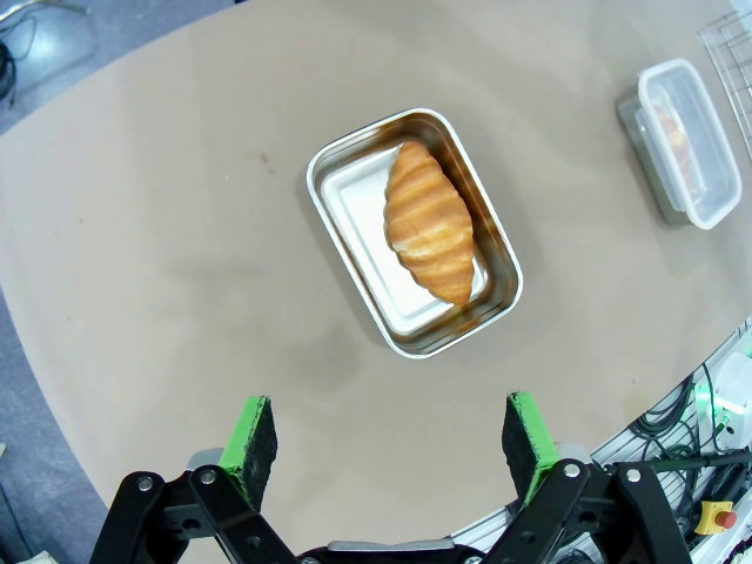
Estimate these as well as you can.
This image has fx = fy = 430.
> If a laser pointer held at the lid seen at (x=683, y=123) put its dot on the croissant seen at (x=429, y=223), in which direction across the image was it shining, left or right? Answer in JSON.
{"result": "left"}
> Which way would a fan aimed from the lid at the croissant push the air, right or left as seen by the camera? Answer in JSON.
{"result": "left"}
